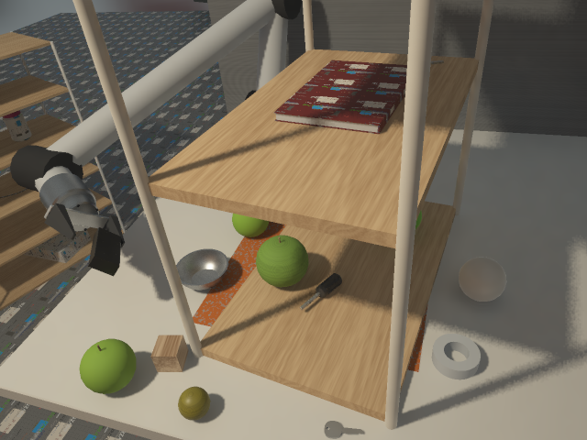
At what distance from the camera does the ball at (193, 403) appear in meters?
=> 0.568 m
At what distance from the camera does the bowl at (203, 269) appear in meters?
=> 0.810 m
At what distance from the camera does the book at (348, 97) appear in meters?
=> 0.602 m
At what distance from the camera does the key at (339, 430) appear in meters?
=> 0.560 m
